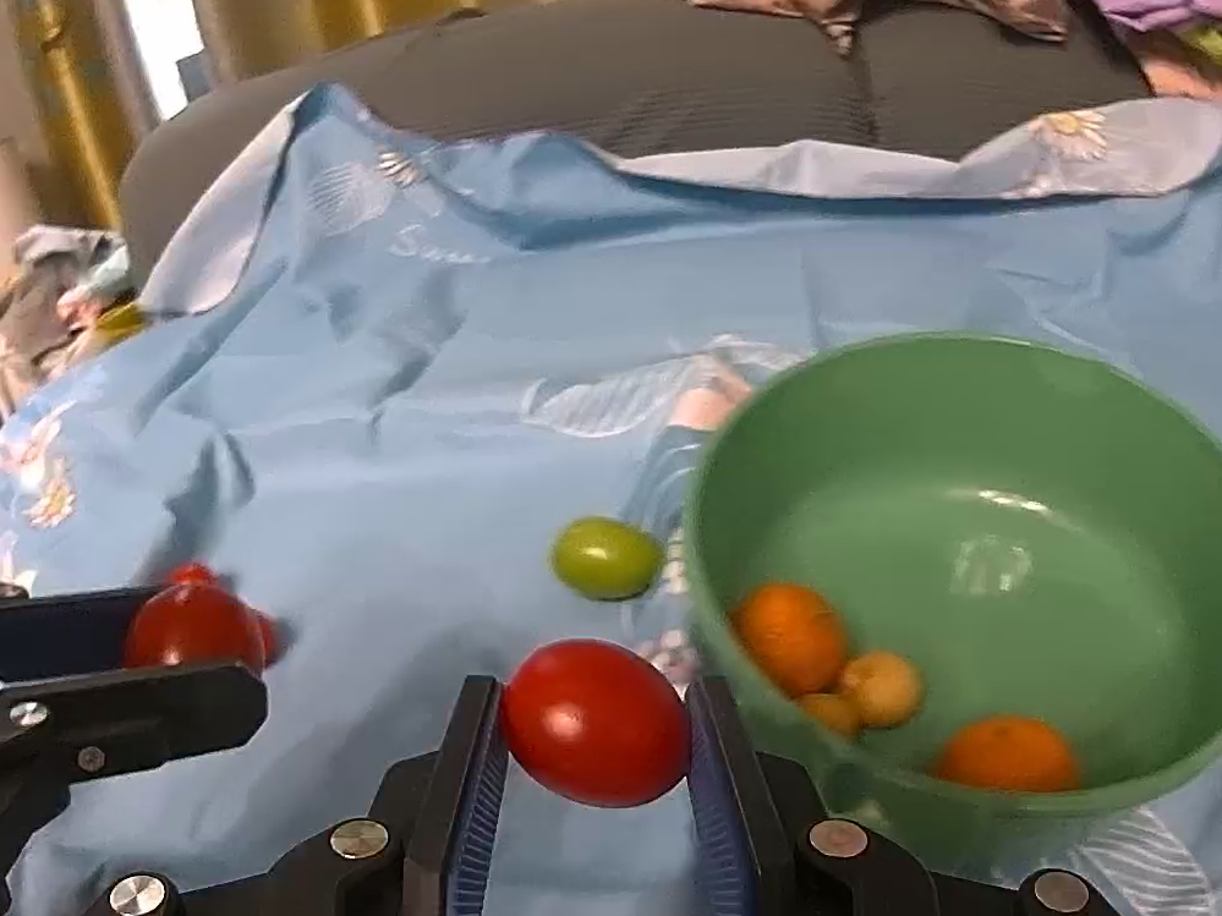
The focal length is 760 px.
(1) To drag a cursor across this photo from the red tomato at pixel (x=596, y=722) to the yellow-green fruit at pixel (x=875, y=683), which way would you move the mouse, left or right?
(a) right
(b) left
Solution: (a) right
(2) A mislabeled point sits on the yellow-green fruit at pixel (x=875, y=683) although it was supposed to mark the green fruit at pixel (x=602, y=555). Is the mistake an offset to the right or left?
(a) right
(b) left
Solution: (a) right
(3) Imagine walking toward the camera from a point far beyond both objects along its line of sight. Which would you reach second, the red tomato at pixel (x=596, y=722) or the yellow-green fruit at pixel (x=875, y=683)?
(a) the red tomato
(b) the yellow-green fruit
Solution: (a) the red tomato
(4) Should a planner that only sees the right half of the picture be able to grasp the green bowl at pixel (x=1010, y=517)?
(a) yes
(b) no
Solution: (a) yes
